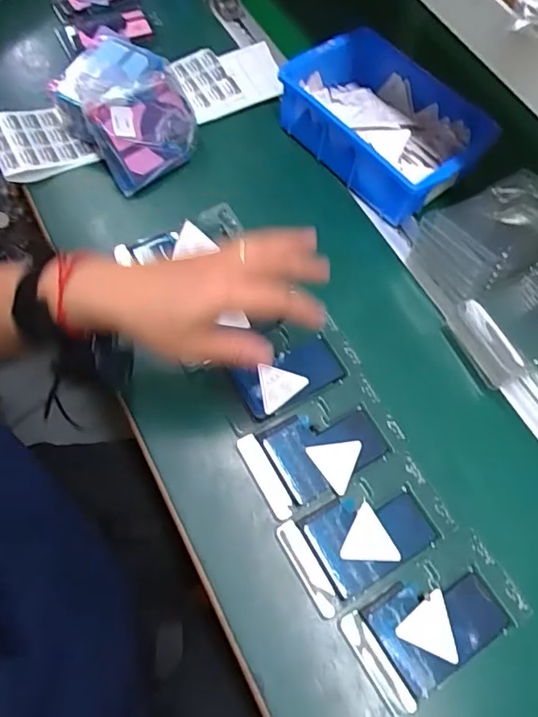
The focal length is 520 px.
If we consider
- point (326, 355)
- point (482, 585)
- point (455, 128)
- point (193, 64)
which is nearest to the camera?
point (482, 585)

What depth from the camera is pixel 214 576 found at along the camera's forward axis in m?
0.39

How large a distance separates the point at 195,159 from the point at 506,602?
49.3 cm

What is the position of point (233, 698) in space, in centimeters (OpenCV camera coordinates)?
(-3.2, 30.8, 47.3)

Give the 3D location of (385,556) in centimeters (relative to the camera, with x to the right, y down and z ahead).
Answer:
(8.8, 15.0, 39.5)

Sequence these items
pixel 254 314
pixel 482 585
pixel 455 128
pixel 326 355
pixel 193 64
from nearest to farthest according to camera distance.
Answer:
pixel 254 314
pixel 482 585
pixel 326 355
pixel 455 128
pixel 193 64

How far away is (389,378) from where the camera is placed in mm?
497

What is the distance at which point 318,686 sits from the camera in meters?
0.36

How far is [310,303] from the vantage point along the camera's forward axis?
360mm

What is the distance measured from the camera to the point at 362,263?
0.52 meters

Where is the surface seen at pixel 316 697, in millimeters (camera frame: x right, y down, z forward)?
(33, 235, 362)

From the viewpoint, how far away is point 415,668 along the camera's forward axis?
367mm

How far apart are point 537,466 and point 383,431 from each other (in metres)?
0.13

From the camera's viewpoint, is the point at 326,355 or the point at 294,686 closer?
the point at 294,686

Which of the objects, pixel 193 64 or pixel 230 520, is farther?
pixel 193 64

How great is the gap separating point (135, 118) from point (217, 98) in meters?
0.12

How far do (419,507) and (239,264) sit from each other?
0.769 ft

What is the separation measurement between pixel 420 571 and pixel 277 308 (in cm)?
22.6

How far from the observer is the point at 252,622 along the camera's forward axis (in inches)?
14.86

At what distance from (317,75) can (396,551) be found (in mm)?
468

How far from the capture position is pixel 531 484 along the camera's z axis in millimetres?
431

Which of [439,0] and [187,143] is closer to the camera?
[439,0]

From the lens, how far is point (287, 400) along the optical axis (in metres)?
0.44
